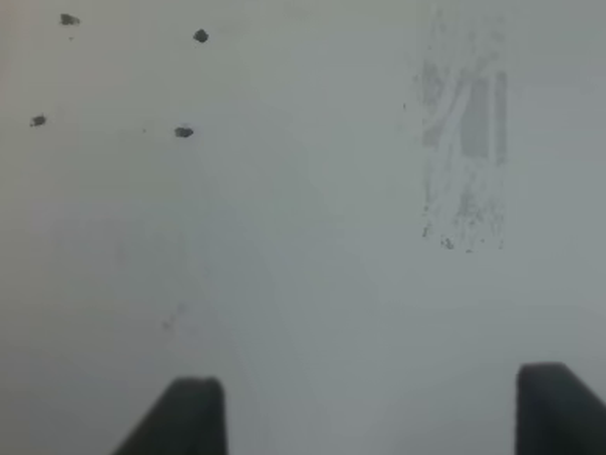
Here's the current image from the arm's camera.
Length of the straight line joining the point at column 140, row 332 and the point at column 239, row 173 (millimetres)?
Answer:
91 mm
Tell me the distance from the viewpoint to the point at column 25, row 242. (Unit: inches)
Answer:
16.4 in
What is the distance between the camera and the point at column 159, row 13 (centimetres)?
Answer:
50.4 cm
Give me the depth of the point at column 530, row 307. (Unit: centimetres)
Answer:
40.3 cm
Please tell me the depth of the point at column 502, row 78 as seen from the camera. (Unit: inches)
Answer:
19.0 in
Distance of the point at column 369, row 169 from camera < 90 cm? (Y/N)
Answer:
Y
